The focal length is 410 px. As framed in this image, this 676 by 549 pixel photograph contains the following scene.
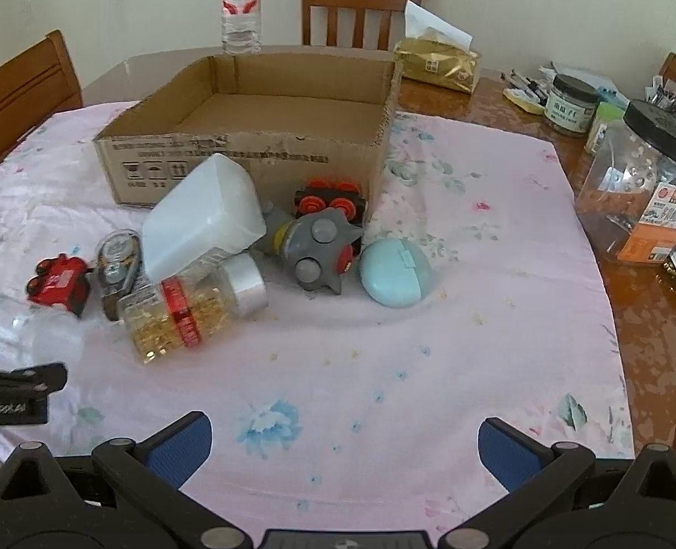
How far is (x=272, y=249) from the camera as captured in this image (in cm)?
29.2

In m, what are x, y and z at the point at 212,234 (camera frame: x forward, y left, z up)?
(0.251, 0.078, 0.026)

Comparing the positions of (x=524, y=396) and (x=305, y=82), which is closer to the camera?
(x=524, y=396)

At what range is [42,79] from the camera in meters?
0.577

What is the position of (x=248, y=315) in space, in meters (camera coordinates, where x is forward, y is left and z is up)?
(0.280, 0.061, -0.027)

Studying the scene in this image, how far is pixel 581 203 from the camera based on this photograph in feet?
1.216

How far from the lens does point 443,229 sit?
34.9cm

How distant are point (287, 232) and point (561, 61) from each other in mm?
1428

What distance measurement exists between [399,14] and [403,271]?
4.000ft

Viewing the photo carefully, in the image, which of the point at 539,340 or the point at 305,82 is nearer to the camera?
the point at 539,340

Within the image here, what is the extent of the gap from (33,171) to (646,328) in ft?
2.308

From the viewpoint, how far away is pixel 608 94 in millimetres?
490

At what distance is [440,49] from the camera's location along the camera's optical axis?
1.860 ft

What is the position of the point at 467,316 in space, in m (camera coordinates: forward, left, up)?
(0.285, -0.092, -0.029)

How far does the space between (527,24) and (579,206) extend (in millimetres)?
1159

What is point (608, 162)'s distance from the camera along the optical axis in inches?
12.56

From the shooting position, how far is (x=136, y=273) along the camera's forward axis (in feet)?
0.951

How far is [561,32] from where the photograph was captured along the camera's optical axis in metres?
1.106

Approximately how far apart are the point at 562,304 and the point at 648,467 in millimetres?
262

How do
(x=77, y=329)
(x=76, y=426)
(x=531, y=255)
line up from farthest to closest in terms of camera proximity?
(x=531, y=255) > (x=77, y=329) > (x=76, y=426)

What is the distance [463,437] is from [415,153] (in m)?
0.312

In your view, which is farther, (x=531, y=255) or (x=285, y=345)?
(x=531, y=255)

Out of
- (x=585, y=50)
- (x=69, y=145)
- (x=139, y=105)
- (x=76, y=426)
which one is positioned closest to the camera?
(x=76, y=426)
